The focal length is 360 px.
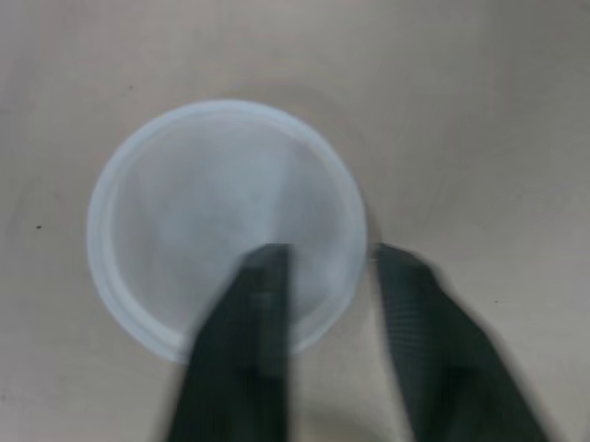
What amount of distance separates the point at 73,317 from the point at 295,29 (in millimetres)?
97

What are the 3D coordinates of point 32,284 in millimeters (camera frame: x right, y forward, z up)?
(-71, 96, -17)

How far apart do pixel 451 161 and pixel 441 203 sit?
0.01 metres

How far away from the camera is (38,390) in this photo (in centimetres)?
10.0

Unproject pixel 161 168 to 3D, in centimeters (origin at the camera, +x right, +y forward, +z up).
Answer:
(-3.7, 9.8, 1.5)

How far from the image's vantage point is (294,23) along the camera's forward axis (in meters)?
0.10

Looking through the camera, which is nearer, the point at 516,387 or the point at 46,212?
the point at 516,387

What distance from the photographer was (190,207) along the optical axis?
10.2 centimetres

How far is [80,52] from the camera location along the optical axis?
9.4 centimetres

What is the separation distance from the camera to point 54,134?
0.09 m

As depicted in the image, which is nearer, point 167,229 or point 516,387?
point 516,387

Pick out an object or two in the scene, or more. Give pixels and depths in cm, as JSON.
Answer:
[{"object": "translucent lid", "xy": [207, 216], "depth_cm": 10.3}]

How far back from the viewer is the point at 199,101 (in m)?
0.10

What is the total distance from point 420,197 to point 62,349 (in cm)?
10.7

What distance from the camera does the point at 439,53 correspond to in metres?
0.10

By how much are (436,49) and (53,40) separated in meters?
0.10

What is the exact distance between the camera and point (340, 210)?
101 mm
